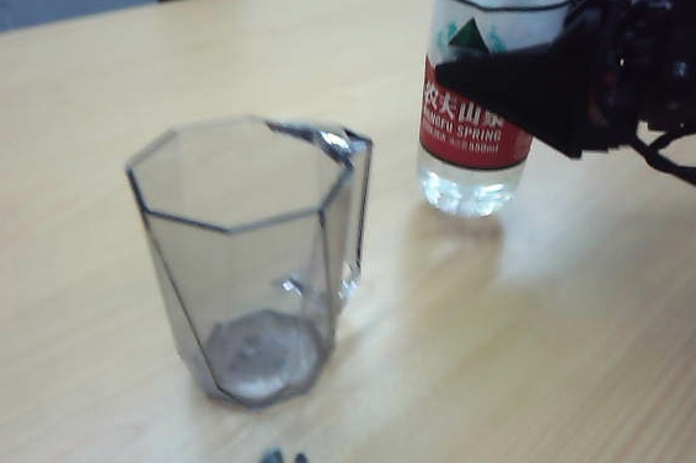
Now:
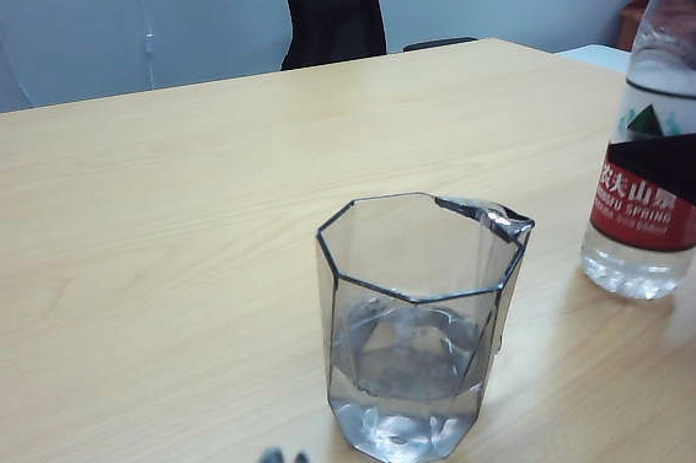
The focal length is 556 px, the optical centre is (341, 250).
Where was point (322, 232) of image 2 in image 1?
[134, 168]
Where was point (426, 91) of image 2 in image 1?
[298, 24]
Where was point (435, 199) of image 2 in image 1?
[268, 124]
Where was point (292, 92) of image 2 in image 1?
[151, 31]
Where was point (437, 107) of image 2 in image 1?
[309, 40]
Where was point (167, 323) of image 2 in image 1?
[2, 291]
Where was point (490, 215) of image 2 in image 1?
[324, 136]
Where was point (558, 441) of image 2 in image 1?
[419, 360]
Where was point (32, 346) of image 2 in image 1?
out of view
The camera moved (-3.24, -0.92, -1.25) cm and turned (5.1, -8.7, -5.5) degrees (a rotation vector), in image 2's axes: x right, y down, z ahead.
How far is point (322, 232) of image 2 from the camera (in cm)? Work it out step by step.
Match in image 1: (134, 168)
Lens distortion: small
Without the rotation = (134, 168) rotated by (-5.1, 8.7, 5.5) degrees = (233, 206)
Disparity in x = 233 - 322 = -89 px
Pixels from centre = 233 - 341 = -108 px
Depth = (focal length * move right - pixels from centre * move ahead) / disparity = (556 * (-3.24) - (-108) * (-1.25)) / (-89) = (-1801.44 - 135) / (-89) = -1936.44 / (-89) = 21.8 cm
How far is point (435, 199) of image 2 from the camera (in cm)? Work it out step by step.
Match in image 1: (268, 124)
Lens distortion: small
Without the rotation = (268, 124) rotated by (-5.1, 8.7, 5.5) degrees = (363, 174)
Disparity in x = 363 - 435 = -72 px
Pixels from centre = 363 - 341 = 22 px
Depth = (focal length * move right - pixels from centre * move ahead) / disparity = (556 * (-3.24) - 22 * (-1.25)) / (-72) = (-1801.44 - (-27.5)) / (-72) = -1773.94 / (-72) = 24.6 cm
